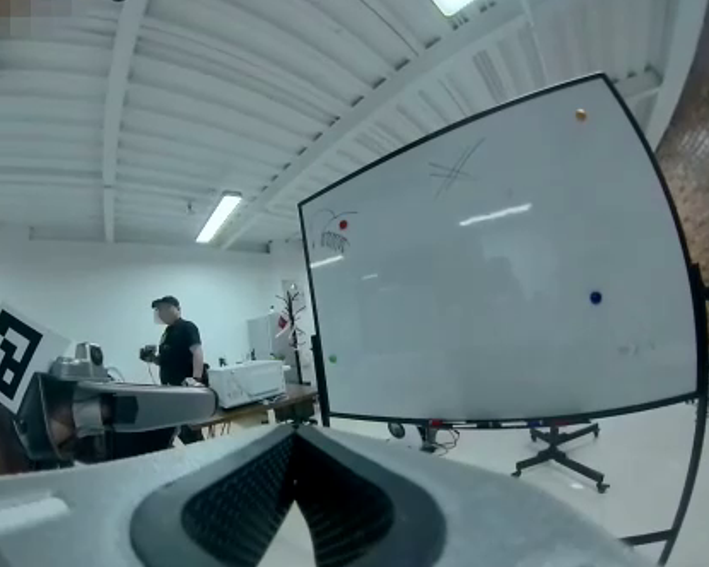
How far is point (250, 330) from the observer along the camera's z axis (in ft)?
12.035

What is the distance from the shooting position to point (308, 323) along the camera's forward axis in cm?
401.4

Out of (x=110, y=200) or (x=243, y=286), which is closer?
(x=110, y=200)

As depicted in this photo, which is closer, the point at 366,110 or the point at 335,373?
the point at 335,373

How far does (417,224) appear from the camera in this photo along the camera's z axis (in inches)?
32.04

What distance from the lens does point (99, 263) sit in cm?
236.6

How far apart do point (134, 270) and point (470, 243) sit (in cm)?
380.5

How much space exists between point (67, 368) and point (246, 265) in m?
4.174

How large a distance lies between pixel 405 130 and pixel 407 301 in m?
2.265

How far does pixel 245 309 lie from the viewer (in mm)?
3775

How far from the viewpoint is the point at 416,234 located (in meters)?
0.816

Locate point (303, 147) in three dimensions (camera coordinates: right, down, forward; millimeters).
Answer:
(-459, -1341, 2354)

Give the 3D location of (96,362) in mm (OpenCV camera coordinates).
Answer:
(-233, 73, 158)

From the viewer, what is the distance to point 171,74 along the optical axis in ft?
3.863

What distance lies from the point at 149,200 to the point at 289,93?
2.022 meters

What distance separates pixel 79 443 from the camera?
0.115 meters

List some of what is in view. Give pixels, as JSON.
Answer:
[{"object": "orange magnet", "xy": [583, 115]}]

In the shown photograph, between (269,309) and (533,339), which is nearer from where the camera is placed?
(533,339)
